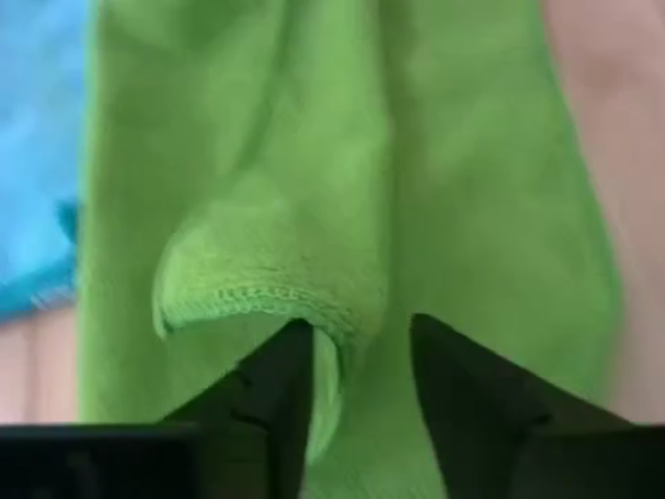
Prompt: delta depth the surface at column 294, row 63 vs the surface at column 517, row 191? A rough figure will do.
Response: 0.03m

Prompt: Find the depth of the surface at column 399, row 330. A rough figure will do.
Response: 0.16m

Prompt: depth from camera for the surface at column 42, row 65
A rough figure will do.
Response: 0.22m

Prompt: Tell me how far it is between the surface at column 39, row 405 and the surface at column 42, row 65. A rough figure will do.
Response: 0.16m

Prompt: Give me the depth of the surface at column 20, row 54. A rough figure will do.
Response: 0.22m

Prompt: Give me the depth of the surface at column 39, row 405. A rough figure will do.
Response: 0.17m

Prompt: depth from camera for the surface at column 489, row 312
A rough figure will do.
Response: 0.16m

